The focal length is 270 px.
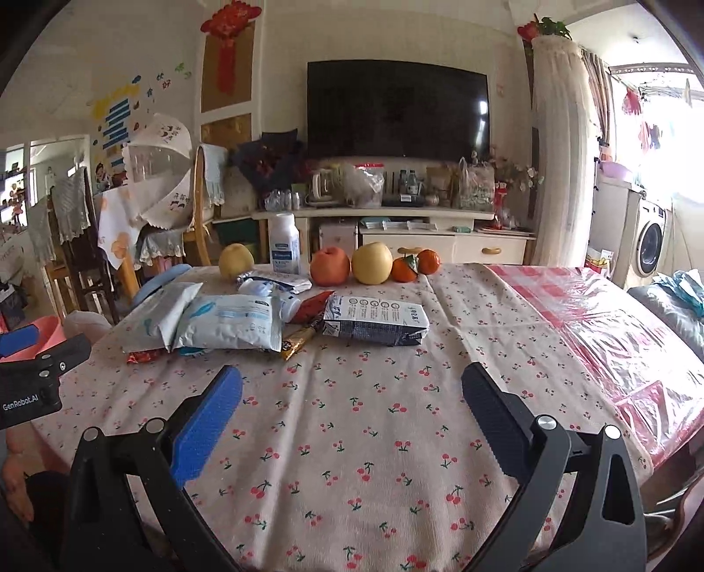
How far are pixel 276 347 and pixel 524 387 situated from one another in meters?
0.28

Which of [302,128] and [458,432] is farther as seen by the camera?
[302,128]

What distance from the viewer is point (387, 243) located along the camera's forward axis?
1.51 meters

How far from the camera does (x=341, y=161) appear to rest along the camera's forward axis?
157.8 centimetres

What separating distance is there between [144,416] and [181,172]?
148.8cm

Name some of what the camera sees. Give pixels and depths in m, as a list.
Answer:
- white bottle [284, 242]: 0.483 m
- cherry-print tablecloth [352, 440]: 0.204 m
- gold wrapper [299, 339]: 0.328 m
- red wrapper [143, 355]: 0.273 m
- dark grey-and-white pouch [374, 321]: 0.318 m
- small red packet [315, 304]: 0.368 m

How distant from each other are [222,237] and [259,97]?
0.99m

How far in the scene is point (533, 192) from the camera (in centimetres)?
145.6

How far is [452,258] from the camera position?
1.54 meters

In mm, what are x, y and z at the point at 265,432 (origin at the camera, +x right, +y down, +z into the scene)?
(-78, 124, 208)

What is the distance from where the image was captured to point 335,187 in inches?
58.88

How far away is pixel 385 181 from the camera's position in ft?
5.38

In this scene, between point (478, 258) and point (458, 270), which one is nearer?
point (458, 270)

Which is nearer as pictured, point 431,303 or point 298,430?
point 298,430

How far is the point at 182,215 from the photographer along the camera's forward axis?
1302mm

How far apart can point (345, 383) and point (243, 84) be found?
6.581 feet

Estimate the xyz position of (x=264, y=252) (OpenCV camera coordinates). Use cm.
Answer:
(-55.1, -24.0, 158.9)

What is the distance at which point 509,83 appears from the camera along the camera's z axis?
1281mm
